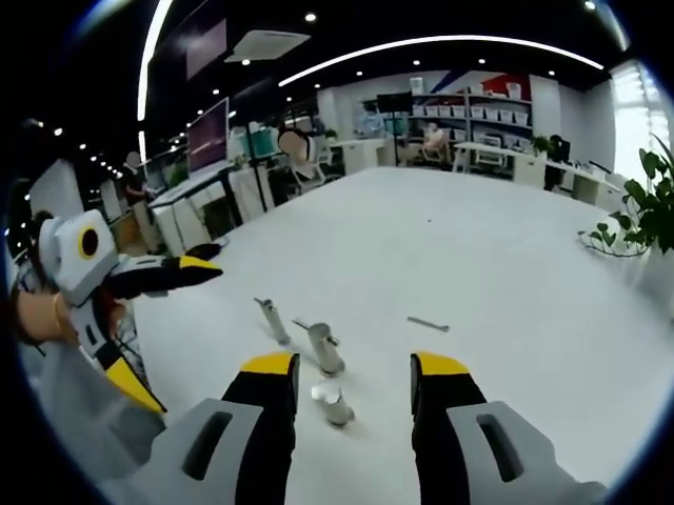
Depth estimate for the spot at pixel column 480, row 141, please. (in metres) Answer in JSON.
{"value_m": 3.67}
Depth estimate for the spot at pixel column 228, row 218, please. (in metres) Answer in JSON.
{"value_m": 2.28}
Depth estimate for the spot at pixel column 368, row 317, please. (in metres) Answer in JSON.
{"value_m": 0.26}
